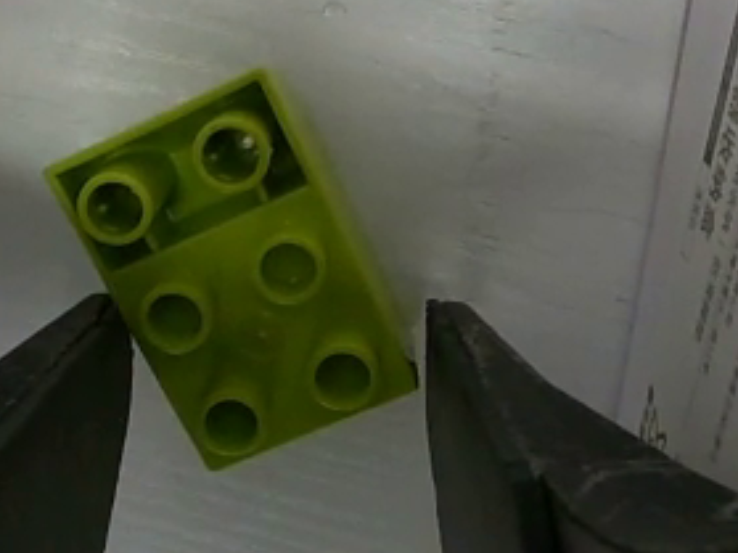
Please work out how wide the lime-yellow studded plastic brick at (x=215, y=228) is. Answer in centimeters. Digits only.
3.2
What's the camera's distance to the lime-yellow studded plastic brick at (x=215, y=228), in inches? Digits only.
5.3
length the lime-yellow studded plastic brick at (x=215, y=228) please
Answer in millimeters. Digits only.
47
